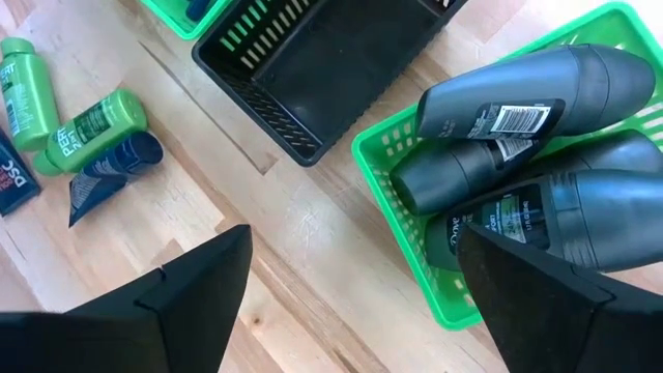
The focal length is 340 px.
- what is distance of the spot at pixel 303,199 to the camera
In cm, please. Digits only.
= 24.9
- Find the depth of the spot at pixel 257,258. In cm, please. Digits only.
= 25.4
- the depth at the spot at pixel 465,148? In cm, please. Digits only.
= 18.5
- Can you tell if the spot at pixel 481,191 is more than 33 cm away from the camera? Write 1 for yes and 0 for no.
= 0
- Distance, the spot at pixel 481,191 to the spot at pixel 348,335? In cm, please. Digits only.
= 13.3
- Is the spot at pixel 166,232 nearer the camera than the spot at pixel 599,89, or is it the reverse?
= spot at pixel 599,89
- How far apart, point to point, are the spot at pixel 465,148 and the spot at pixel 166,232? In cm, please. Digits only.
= 23.1
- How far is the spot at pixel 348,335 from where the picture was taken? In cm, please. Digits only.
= 23.6
